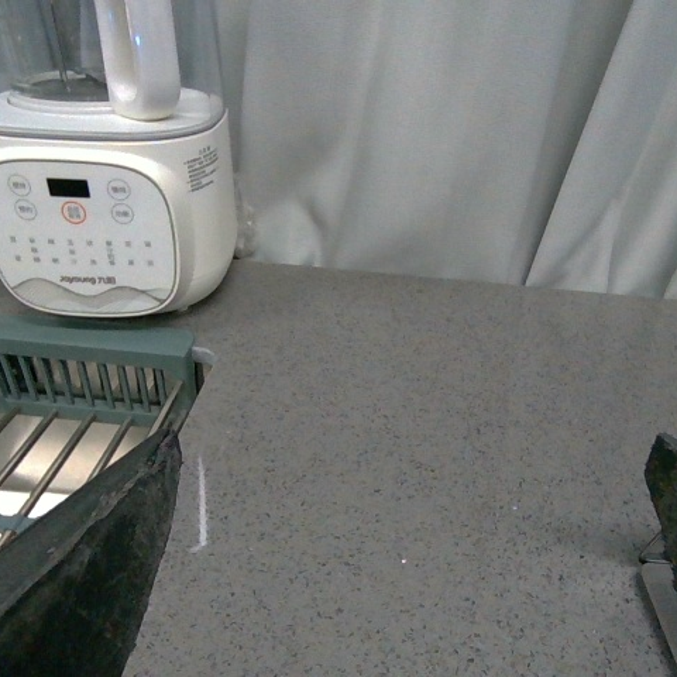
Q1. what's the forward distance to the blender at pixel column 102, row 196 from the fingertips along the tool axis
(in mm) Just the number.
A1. 358

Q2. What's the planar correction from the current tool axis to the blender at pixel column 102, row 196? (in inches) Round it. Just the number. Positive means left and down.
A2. 8, 2

